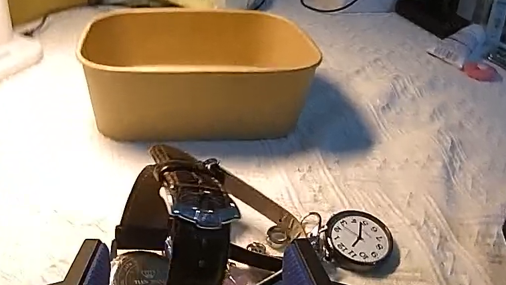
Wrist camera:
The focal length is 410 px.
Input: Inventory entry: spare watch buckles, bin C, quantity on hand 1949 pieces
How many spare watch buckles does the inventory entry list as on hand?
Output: The entry lists 1949 pieces on hand.
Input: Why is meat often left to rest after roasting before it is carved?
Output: Resting helps the meat hold on to its juices when it is cut.
Input: Tell me the distance from the camera to the pocket watch located at 357,237. (Unit: cm) Round it. Write numbers in words.
Output: Twenty centimetres
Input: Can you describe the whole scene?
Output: A white textured cloth covers the surface, and an empty-looking tan container with rounded corners stands on it. In front are dark leather-like straps with a silver buckle and a round watch with a white face. Two gripper fingers with blue parts reach in from the bottom edge, and a few items are partly visible in the background.
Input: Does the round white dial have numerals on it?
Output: Yes, it does.
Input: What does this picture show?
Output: It shows a gripper close to some watches and dark straps lying on a white cloth, with a tan container behind them.
Input: How wide is the tan box located at 196,70 from the gripper's point of view? (Unit: cm) Round it. Write numbers in words.
Output: Fourteen centimetres
Input: What distance separates the object located at 191,271 from the camera? (Unit: cm) Round it. Write numbers in words.
Output: Twelve centimetres
